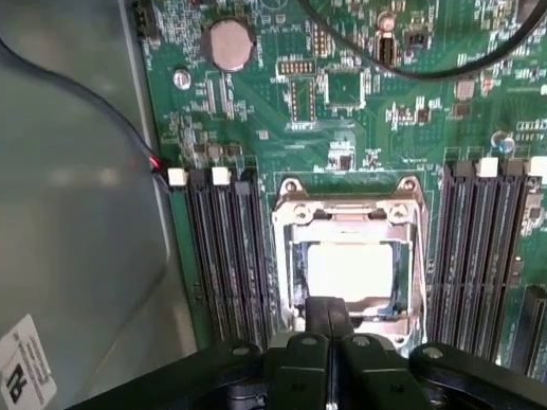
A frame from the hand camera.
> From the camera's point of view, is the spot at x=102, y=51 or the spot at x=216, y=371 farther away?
spot at x=102, y=51
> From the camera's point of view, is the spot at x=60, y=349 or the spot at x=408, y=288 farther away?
spot at x=408, y=288
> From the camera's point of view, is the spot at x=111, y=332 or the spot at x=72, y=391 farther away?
spot at x=111, y=332
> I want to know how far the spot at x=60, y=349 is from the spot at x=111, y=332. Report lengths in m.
0.032
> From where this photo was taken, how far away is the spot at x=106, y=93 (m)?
0.162
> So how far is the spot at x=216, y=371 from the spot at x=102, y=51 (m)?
0.126
